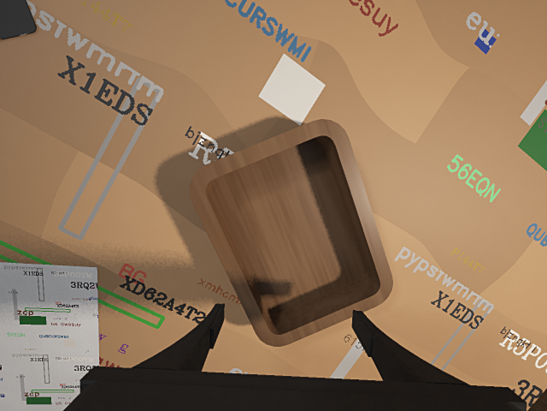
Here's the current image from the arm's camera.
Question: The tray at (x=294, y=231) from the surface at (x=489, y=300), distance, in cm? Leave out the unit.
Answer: 16.0

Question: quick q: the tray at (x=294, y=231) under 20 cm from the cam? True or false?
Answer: true

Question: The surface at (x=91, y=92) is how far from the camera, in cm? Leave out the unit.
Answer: 12.4

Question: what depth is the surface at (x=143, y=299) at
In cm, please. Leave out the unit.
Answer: 14.8

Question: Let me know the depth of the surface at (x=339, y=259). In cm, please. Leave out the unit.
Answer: 15.3

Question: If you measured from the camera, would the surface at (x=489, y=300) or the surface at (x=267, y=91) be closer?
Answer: surface at (x=267, y=91)

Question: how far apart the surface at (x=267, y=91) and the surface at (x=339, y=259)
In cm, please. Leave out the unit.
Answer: 11.2

